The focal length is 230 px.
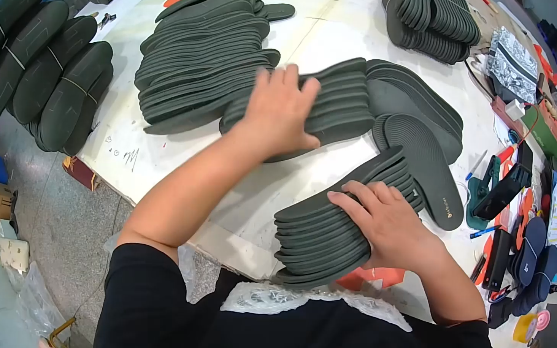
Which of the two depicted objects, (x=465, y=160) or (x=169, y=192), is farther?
(x=465, y=160)

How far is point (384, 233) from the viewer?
270 mm

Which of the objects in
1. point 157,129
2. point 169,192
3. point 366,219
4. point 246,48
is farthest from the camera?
point 246,48

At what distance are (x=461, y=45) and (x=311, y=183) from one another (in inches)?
22.90

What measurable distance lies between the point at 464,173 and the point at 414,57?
0.330m

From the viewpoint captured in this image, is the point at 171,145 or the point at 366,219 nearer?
the point at 366,219

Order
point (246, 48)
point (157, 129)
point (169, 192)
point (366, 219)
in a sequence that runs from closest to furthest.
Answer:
point (169, 192), point (366, 219), point (157, 129), point (246, 48)

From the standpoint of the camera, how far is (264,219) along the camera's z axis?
0.397 m

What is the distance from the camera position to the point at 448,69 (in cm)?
49.8

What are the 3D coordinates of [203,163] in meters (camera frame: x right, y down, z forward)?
(-0.087, -0.012, 0.261)

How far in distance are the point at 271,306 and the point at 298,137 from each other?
219 millimetres

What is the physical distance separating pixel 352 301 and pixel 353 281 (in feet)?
0.350

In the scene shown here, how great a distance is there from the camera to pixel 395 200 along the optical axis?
292 millimetres

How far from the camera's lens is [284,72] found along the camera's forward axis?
0.308 m

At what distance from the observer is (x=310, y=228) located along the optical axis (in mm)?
300

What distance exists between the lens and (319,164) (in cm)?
42.2

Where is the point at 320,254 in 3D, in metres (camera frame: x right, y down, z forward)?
(0.055, 0.107, 0.293)

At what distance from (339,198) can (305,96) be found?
0.473 ft

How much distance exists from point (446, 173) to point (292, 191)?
305 mm

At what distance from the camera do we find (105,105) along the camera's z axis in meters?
0.465

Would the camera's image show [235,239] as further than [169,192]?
Yes

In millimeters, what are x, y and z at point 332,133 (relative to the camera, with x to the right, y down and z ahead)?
(104, -78, 436)

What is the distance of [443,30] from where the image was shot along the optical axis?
0.387 meters
